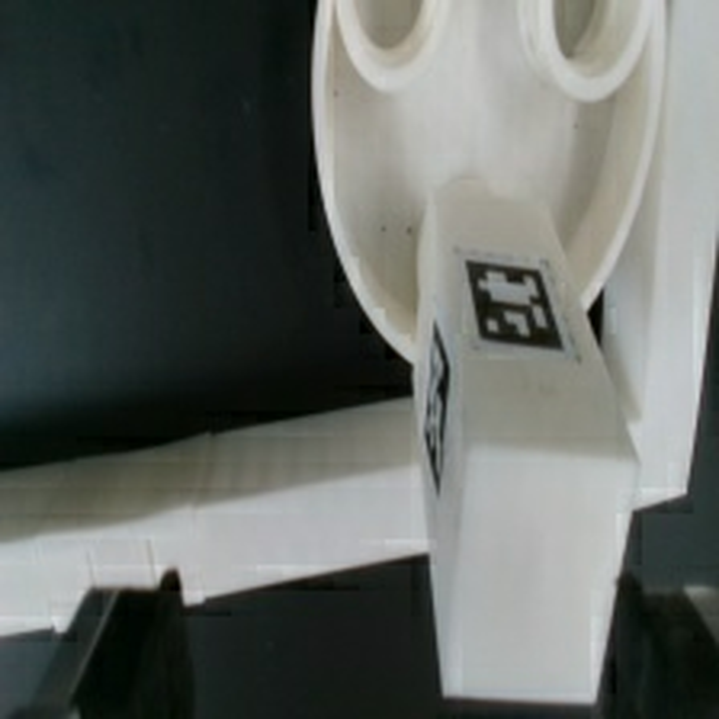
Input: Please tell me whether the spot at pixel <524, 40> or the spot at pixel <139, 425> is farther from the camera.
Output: the spot at pixel <139, 425>
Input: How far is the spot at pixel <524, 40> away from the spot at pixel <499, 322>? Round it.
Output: ~0.07 m
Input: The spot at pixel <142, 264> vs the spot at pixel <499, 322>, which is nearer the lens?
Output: the spot at pixel <499, 322>
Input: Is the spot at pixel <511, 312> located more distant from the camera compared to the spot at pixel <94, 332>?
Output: no
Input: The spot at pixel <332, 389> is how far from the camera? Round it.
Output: ~0.19 m
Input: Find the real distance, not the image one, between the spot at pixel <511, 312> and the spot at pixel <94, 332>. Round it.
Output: ~0.14 m
